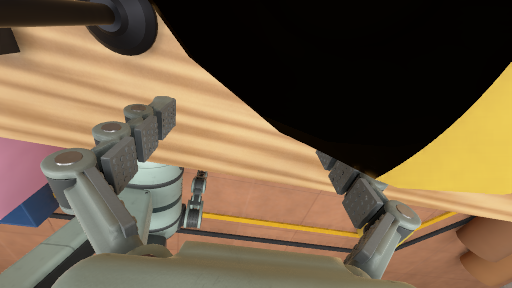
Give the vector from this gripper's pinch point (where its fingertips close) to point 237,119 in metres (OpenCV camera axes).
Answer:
(-0.034, -0.036, 0.227)

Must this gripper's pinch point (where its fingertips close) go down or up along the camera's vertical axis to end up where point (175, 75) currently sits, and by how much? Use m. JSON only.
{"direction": "up", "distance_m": 0.106}

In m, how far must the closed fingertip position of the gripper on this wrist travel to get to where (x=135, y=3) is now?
0.265

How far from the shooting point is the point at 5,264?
220.7 cm

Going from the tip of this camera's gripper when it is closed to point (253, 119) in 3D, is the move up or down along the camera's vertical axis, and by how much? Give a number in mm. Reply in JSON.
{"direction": "up", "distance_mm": 36}

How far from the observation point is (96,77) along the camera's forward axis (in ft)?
1.075

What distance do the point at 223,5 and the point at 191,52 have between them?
0.53 inches

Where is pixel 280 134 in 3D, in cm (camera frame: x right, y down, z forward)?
(5.2, -2.0, 39.6)

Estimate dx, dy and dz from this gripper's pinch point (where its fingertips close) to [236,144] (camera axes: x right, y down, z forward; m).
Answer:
(-0.039, 0.014, 0.259)

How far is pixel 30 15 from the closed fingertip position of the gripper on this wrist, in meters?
0.209

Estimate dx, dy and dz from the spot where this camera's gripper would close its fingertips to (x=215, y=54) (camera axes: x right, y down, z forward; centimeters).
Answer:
(-0.3, 0.0, -12.2)

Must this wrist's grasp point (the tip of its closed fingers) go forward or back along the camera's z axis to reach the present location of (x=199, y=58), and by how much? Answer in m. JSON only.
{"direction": "back", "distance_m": 0.125}

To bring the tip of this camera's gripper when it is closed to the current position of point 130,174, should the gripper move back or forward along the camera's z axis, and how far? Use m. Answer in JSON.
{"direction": "back", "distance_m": 0.056}

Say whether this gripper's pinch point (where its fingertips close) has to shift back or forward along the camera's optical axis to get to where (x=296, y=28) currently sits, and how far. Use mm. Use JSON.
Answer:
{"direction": "back", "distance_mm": 105}

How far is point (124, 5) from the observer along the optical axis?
0.832 feet

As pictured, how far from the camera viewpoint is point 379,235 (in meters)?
0.075

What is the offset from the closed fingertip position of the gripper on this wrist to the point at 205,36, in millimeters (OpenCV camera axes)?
(-4, -2, -123)

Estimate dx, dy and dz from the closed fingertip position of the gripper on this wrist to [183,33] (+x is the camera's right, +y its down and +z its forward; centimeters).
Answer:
(-0.6, -0.1, -12.6)
